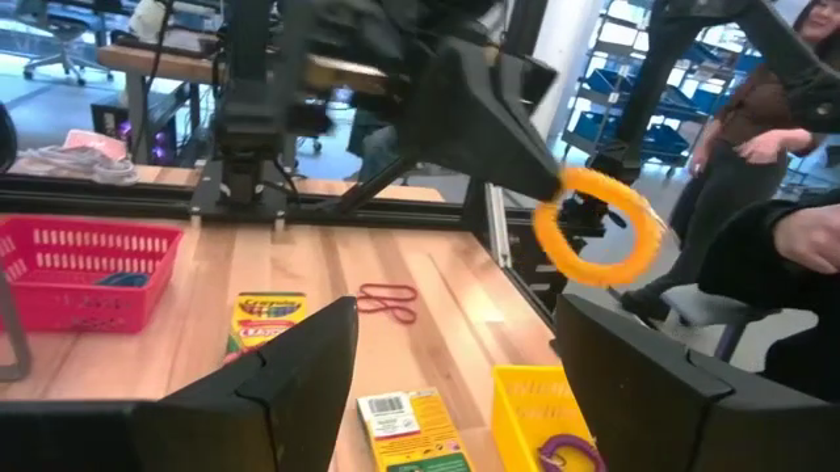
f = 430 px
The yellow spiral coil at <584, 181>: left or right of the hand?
right
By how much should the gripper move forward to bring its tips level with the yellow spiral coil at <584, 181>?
8.7 cm
